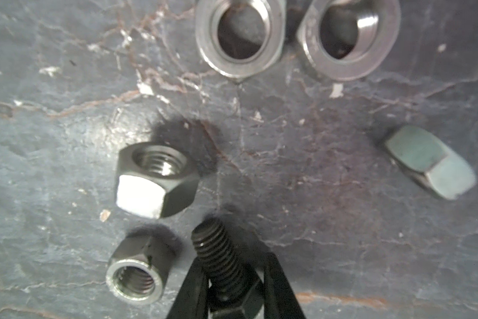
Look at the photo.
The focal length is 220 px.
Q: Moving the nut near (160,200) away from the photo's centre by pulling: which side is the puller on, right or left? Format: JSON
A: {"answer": "left"}
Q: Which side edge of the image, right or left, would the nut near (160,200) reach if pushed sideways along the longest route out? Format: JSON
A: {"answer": "right"}
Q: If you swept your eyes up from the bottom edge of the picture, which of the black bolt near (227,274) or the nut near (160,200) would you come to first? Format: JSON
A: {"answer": "the black bolt"}
